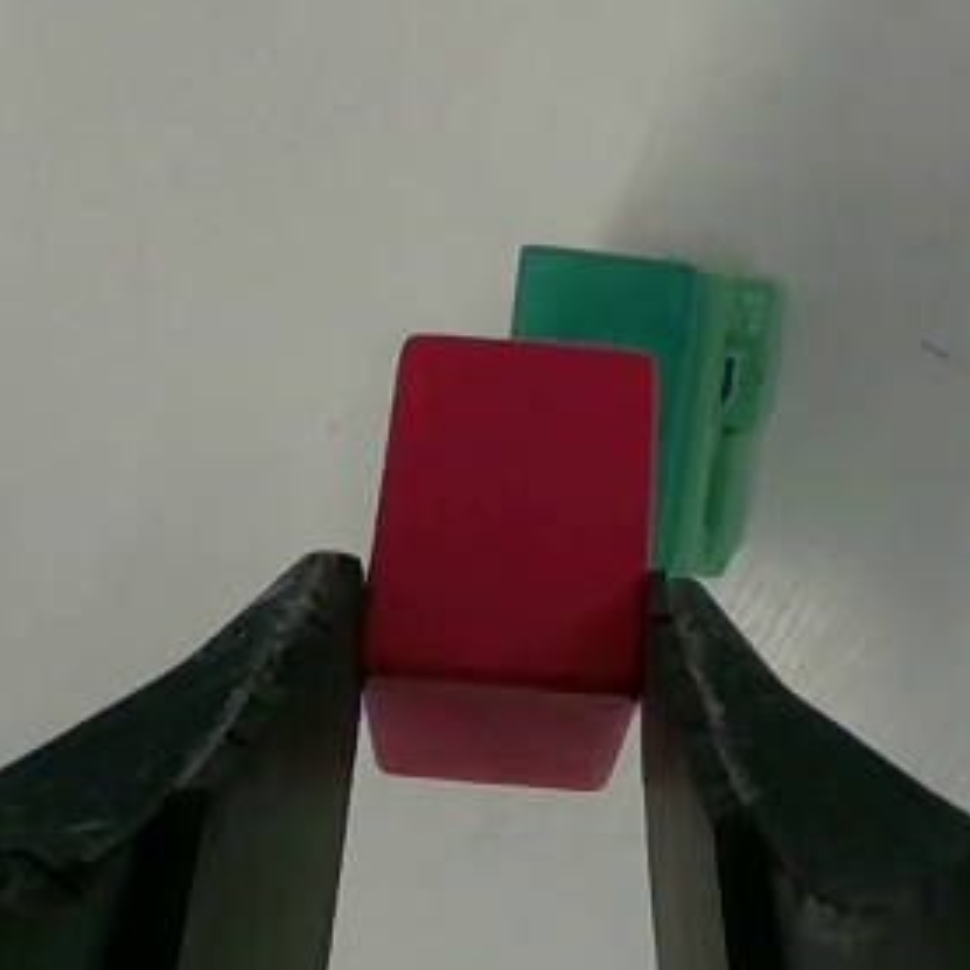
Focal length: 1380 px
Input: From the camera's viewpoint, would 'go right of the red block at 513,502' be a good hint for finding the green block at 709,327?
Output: yes
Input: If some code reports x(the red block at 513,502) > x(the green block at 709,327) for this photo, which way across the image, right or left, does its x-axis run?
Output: left
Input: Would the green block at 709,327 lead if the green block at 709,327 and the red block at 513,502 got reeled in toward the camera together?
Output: no
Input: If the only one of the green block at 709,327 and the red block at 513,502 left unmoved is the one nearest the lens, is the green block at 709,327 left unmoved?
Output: no
